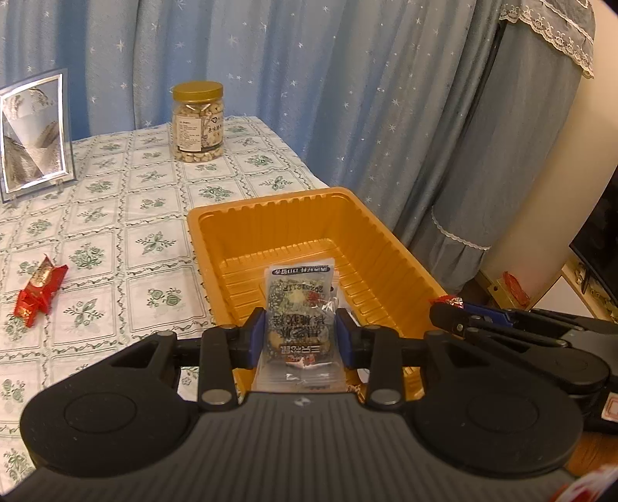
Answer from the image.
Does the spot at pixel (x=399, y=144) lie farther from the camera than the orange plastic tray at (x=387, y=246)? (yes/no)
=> yes
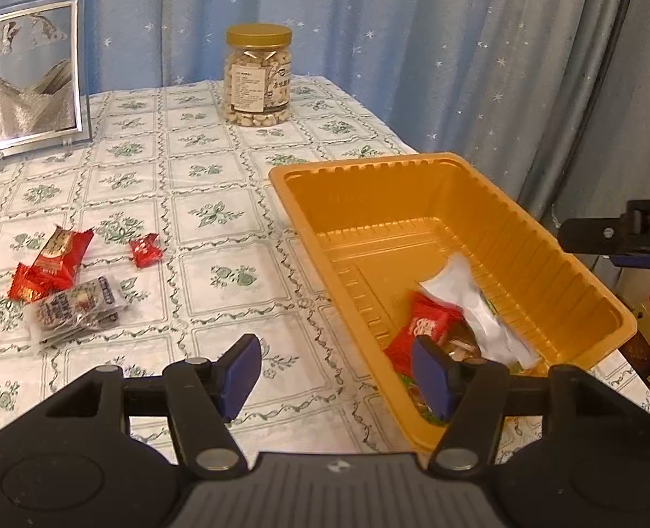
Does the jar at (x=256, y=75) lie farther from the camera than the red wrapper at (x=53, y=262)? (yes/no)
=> yes
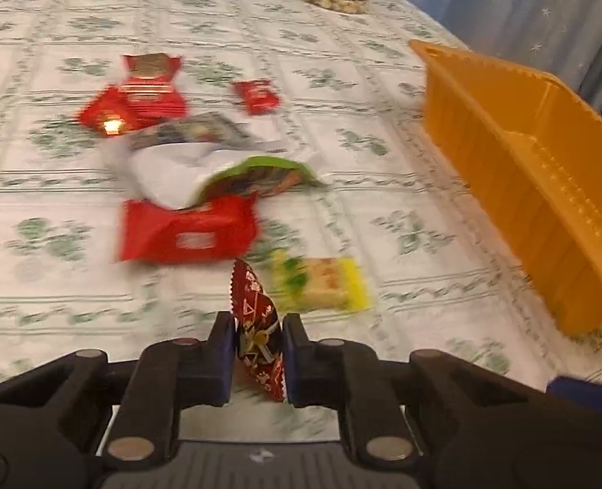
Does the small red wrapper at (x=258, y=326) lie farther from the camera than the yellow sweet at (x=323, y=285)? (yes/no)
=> no
